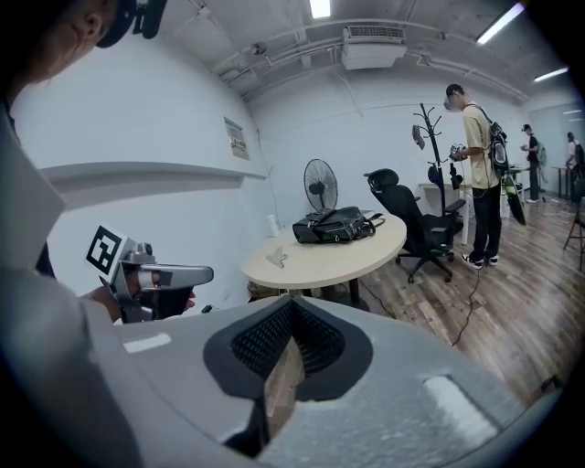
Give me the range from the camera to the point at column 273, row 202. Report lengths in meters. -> 2.29
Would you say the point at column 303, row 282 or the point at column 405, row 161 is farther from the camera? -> point at column 405, row 161
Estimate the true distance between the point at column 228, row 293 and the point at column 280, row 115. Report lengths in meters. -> 2.71
